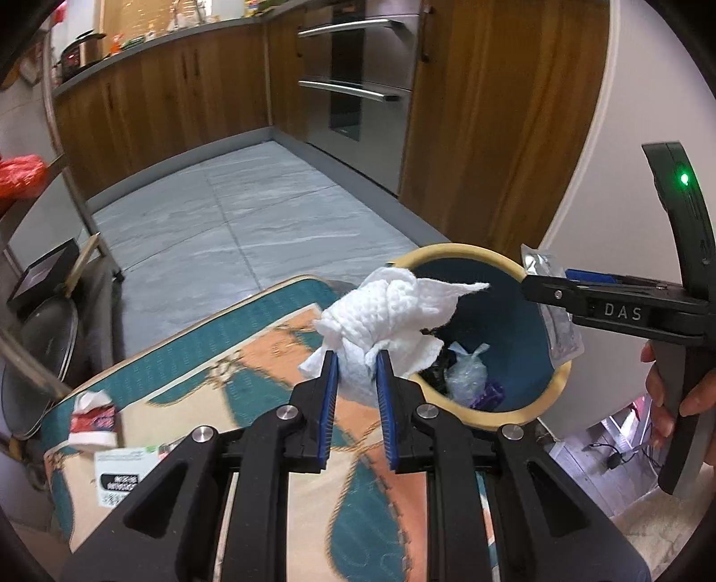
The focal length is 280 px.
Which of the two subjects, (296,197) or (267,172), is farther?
(267,172)

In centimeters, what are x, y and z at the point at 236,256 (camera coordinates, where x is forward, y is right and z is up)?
(73.5, -33.5, 10.9)

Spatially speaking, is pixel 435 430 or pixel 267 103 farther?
pixel 267 103

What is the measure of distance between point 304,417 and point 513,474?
6.0 cm

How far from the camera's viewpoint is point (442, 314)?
139mm

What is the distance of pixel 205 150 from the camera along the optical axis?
1201mm

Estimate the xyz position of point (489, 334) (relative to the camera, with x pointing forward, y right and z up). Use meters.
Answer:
(0.436, 0.235, -0.070)

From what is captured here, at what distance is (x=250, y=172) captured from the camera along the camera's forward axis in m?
1.105

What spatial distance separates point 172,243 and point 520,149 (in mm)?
1000

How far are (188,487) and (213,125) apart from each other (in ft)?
5.263

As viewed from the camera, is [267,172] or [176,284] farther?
[267,172]

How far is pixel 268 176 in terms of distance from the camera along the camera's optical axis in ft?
3.528

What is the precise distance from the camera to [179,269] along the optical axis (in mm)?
694

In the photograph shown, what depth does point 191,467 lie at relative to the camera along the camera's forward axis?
4.8 cm

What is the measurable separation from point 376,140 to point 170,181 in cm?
108.8

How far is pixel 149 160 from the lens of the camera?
3.349ft

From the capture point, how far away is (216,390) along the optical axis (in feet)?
0.838

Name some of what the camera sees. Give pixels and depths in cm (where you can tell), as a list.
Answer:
- red-and-white wrapper (91, 421)
- oven (358, 85): 64.1 cm
- foil pack (561, 331): 16.3 cm
- white box (122, 469)
- crumpled white paper towel (384, 308): 12.4 cm
- bin (552, 384): 23.7 cm
